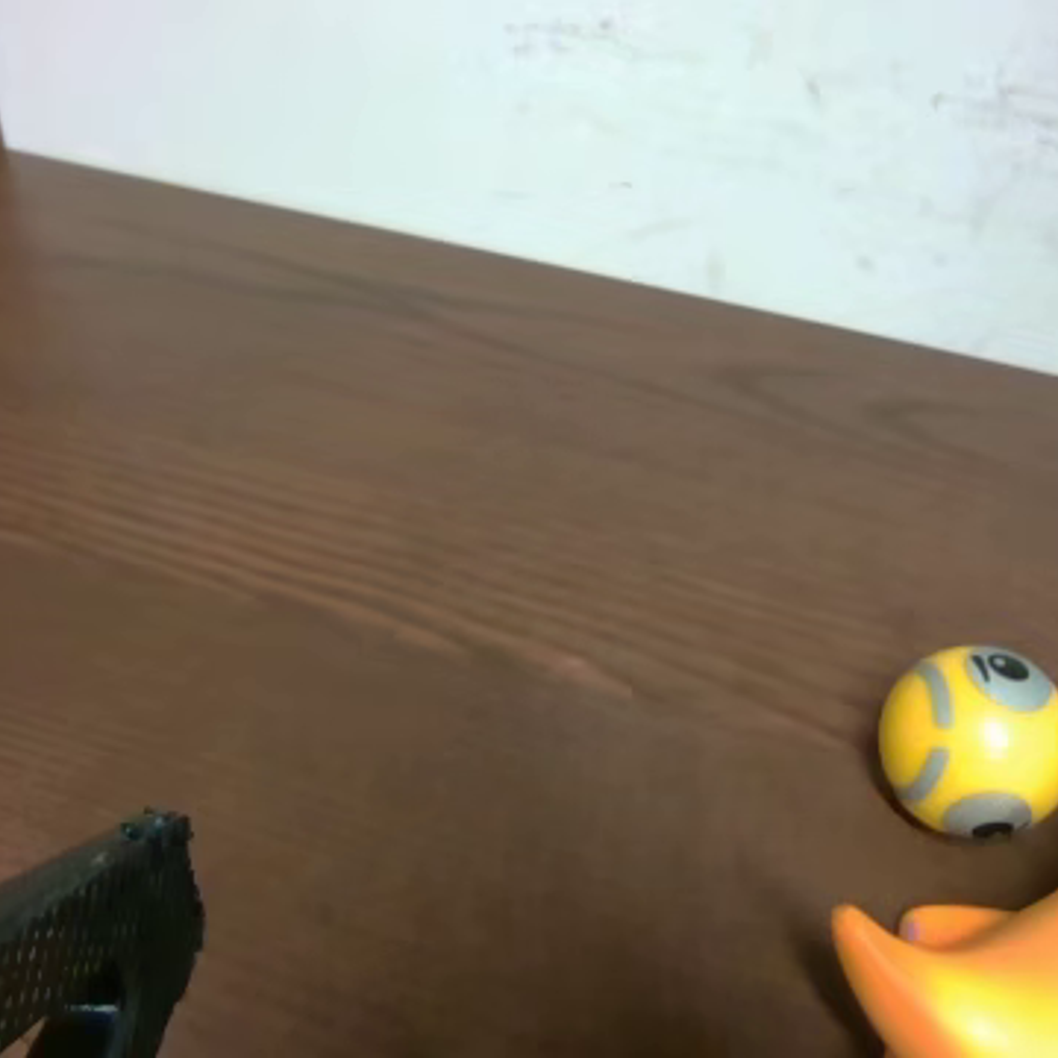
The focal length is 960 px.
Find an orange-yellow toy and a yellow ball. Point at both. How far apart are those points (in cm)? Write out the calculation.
Orange-yellow toy: at (994, 983), depth ~ 20.2 cm
Yellow ball: at (974, 718), depth ~ 27.3 cm
Gap across the image ~ 4.7 cm
Depth gap = 27.3 - 20.2 = 7.1 cm
Distance = sqrt(gap across the image**2 + depth gap**2) = sqrt(4.7**2 + 7.1**2) = 8.5 cm
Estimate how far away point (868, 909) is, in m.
0.278
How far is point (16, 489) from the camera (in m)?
0.376
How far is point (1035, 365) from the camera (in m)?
0.604
